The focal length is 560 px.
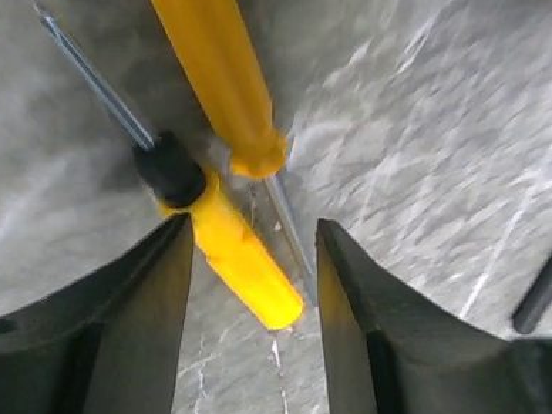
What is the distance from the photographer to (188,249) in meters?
0.14

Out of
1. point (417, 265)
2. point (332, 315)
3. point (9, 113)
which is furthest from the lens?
point (417, 265)

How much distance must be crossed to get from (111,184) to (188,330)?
0.08m

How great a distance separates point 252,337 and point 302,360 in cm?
4.0

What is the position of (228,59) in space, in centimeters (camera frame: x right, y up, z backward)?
(-1.1, 3.4, -12.7)

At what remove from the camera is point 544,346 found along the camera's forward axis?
3.4cm

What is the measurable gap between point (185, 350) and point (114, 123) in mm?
105

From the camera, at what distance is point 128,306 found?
8.7cm

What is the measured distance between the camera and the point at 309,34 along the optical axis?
154mm

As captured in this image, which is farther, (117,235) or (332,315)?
(117,235)

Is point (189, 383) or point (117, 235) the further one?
point (189, 383)

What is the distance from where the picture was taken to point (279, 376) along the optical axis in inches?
10.18

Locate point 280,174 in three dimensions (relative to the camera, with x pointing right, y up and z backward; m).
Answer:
(0.002, 0.011, -0.182)

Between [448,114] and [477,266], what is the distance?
11.2cm

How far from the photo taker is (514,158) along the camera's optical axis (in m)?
0.24

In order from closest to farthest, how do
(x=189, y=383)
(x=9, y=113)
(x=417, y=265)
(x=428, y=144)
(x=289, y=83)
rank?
(x=9, y=113) → (x=289, y=83) → (x=428, y=144) → (x=189, y=383) → (x=417, y=265)

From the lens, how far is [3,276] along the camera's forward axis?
0.513 feet

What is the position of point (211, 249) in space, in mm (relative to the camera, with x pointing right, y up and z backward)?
(-19, -12, -166)

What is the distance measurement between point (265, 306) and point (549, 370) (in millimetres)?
163

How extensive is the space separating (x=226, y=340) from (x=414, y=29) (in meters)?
0.14

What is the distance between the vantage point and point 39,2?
11.7cm

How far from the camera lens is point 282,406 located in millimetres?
277

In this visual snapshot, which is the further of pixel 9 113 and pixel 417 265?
pixel 417 265
